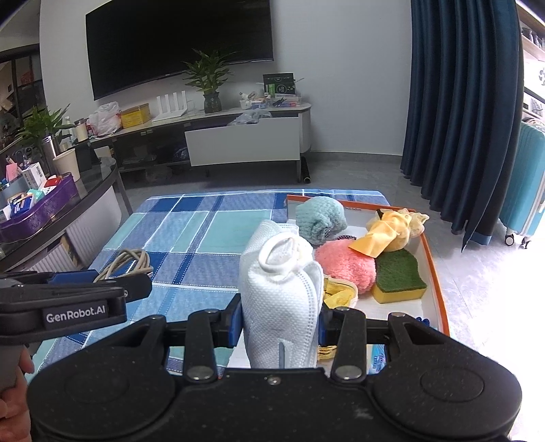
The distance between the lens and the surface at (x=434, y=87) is 1006 millimetres.
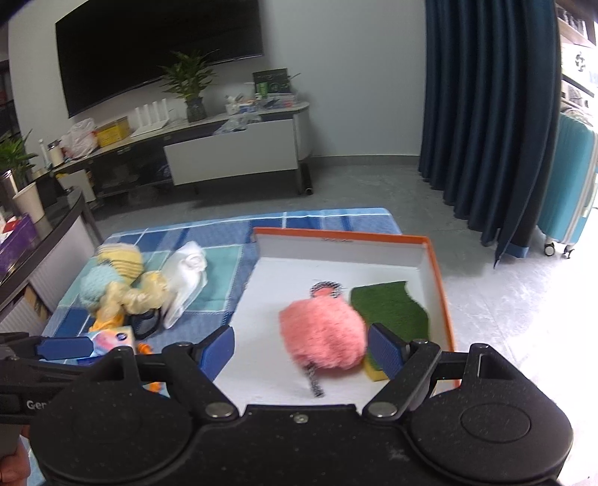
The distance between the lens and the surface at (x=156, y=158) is 1287 millimetres.
